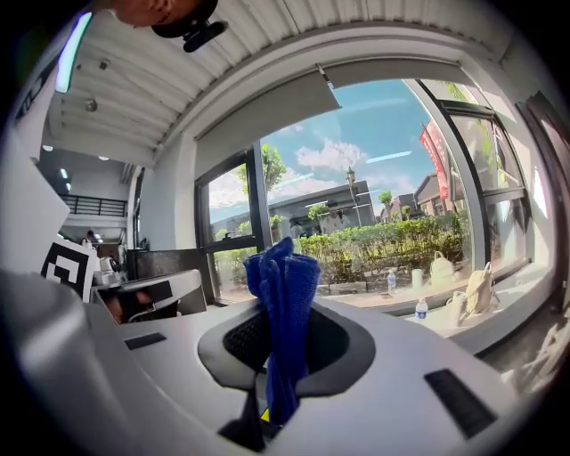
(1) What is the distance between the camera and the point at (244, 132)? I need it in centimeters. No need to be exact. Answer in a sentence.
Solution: The distance from the camera to the point at (244, 132) is 107 centimeters.
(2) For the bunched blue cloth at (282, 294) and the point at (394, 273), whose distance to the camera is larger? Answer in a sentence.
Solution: In terms of distance to the camera, between the bunched blue cloth at (282, 294) and the point at (394, 273) the larger belongs to the point at (394, 273).
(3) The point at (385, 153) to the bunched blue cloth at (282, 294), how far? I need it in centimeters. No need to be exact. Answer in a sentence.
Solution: The distance of the point at (385, 153) from the bunched blue cloth at (282, 294) is about 124 centimeters.
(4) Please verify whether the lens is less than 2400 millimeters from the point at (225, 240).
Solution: yes
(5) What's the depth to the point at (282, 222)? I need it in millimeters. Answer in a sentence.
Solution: The distance from the camera to the point at (282, 222) is 1108 millimeters.
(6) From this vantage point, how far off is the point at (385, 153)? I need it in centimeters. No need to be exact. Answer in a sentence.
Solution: Along the camera's viewing axis, the point at (385, 153) is 84 centimeters out.
